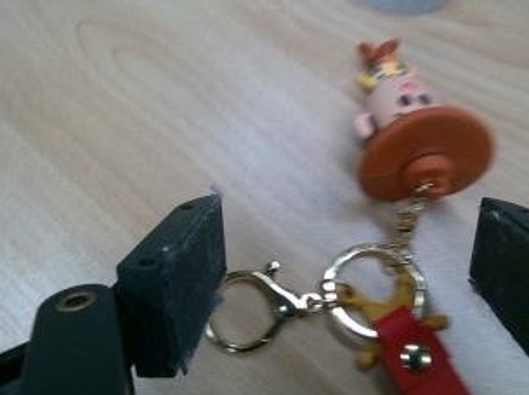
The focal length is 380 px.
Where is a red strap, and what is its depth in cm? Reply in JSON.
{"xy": [436, 394], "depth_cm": 9.9}
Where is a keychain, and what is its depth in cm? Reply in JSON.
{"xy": [425, 141], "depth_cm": 10.6}
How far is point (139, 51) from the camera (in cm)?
14.7
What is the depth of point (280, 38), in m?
0.16
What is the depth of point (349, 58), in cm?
15.6
